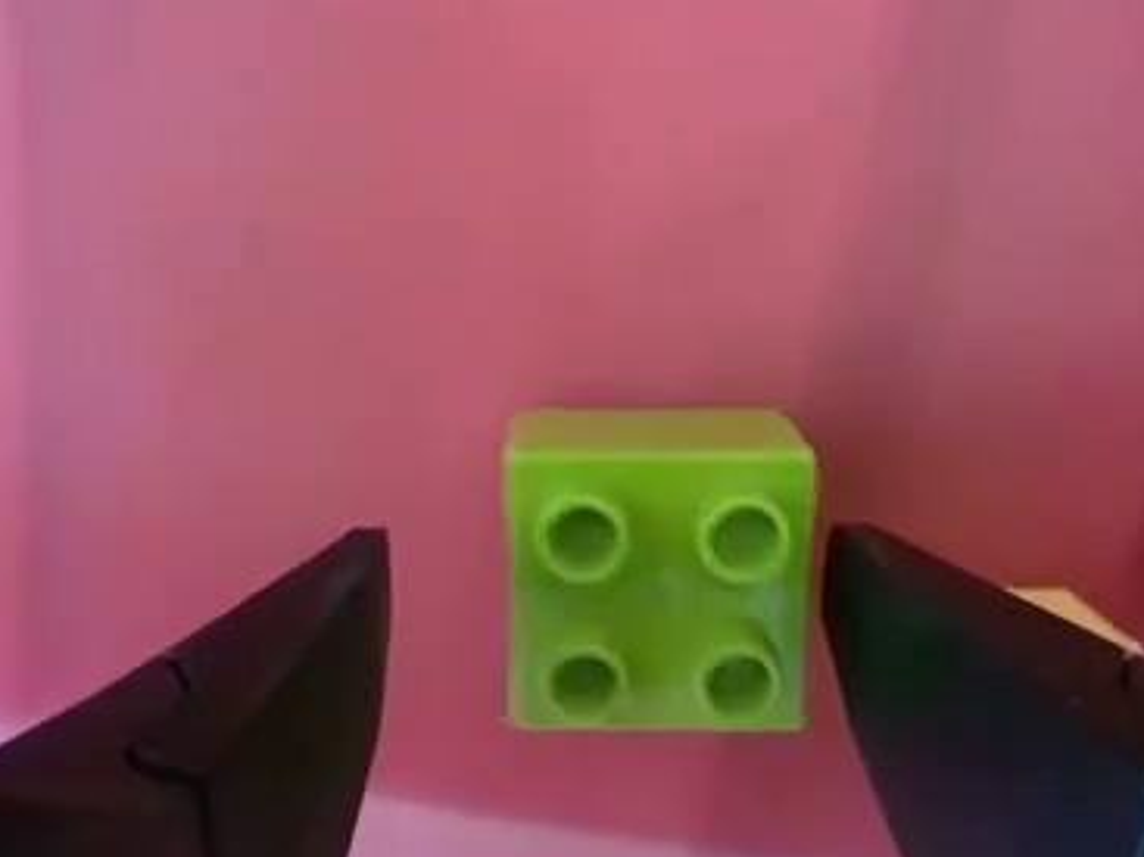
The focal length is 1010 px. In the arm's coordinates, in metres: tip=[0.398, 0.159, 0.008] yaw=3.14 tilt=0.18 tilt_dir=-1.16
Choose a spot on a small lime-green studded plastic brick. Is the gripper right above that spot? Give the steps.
Small lime-green studded plastic brick: pixel (662, 500)
Spot straight below the gripper: (616, 565)
Gap right in the image ≈ 0.005 m
Gap up in the image ≈ 0.008 m
Image right, in the arm's axes = (cos(yaw), sin(yaw)) = (cos(3.14), sin(3.14)) = (-1.000, 0.002)
Image up, in the arm's axes = (-sin(yaw), cos(yaw)) = (-0.002, -1.000)
Move = gap right × image right + gap up × image up = 0.005 × (-1.000, 0.002) + 0.008 × (-0.002, -1.000) = (-0.005, -0.008) m
Target = tip + move = (0.398, 0.159) + (-0.005, -0.008) = (0.393, 0.151) m
Distance to move = √((-0.005)² + (-0.008)²) = 0.009 m
Lined up (within 0.02 m)? 0.009 < 0.02, so yes
